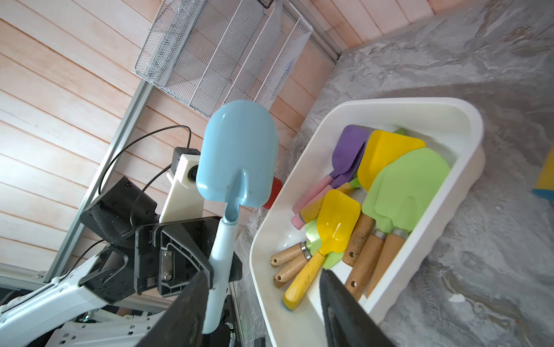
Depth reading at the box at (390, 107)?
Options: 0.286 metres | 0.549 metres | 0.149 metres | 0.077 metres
0.286 metres

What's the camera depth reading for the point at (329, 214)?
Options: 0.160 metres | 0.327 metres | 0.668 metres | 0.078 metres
0.327 metres

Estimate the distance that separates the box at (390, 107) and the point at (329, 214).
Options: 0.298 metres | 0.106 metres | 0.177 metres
0.177 metres

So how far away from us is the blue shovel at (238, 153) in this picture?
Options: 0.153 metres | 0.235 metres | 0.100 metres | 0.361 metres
0.153 metres

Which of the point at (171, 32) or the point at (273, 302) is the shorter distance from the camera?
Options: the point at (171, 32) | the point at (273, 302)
the point at (273, 302)

